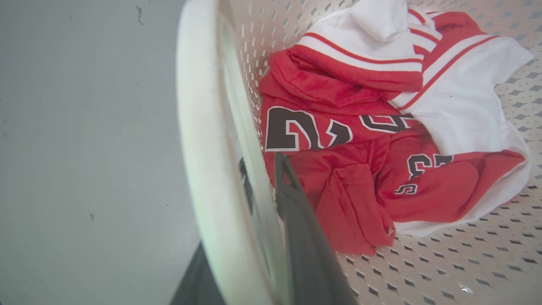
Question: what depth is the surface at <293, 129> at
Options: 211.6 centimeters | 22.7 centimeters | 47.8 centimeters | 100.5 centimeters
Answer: 22.7 centimeters

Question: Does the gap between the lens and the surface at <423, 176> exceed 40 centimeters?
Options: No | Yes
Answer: No

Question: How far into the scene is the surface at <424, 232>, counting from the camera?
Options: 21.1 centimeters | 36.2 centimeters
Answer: 21.1 centimeters

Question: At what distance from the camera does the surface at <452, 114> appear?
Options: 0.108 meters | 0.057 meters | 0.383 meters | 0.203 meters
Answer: 0.203 meters

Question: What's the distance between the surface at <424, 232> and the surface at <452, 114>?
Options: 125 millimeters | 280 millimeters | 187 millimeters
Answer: 125 millimeters

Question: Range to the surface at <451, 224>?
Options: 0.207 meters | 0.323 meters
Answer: 0.207 meters

